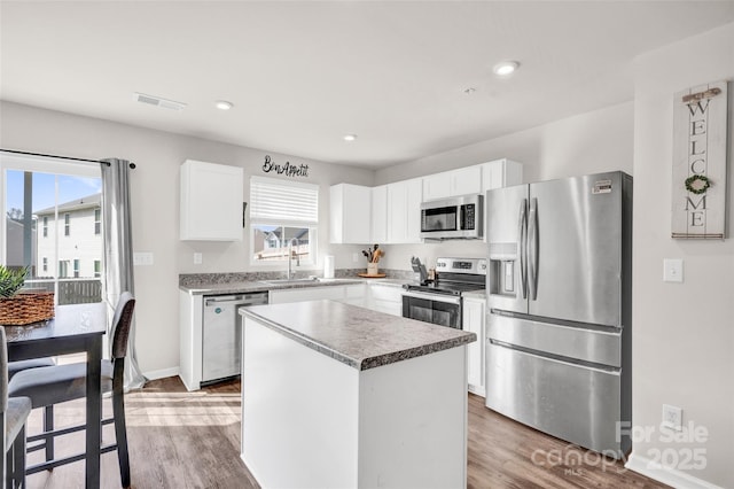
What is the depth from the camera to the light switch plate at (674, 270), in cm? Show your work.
Edge pixels: (673, 258), (673, 282)
Real size across the line of sight ≈ 13.6 cm
Size in pixels = 282 − 258 = 24 px
Focal length ≈ 370 px
Depth = focal length × real size ÷ size in pixels = 370 × 13.6 ÷ 24 = 209.7 cm
